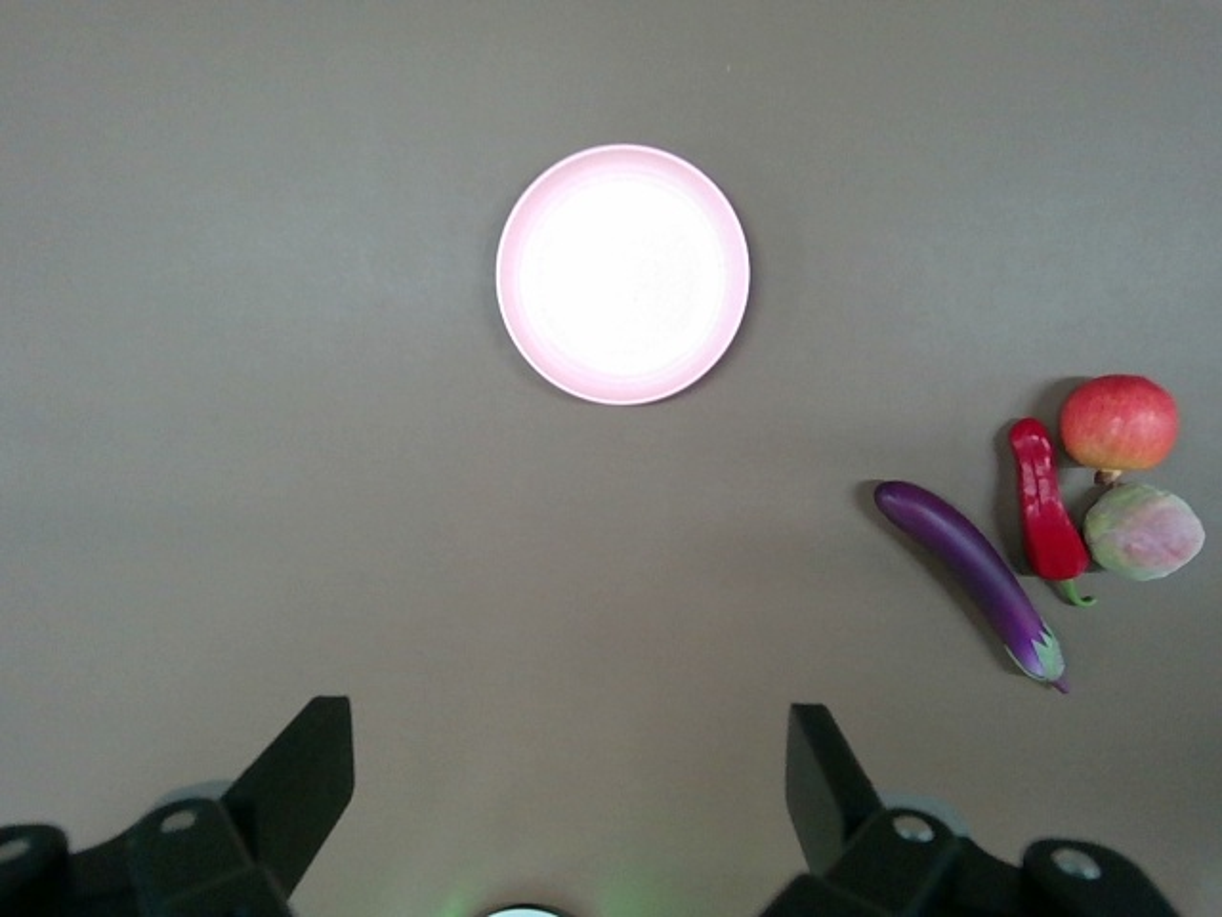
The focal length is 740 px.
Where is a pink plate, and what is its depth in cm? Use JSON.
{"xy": [621, 258], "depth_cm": 59.4}
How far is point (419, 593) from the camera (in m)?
0.656
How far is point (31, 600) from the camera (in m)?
0.670
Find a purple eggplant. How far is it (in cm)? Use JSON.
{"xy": [919, 511], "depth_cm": 58.5}
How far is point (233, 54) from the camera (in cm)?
58.8
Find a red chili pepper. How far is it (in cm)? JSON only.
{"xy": [1058, 554], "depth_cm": 59.3}
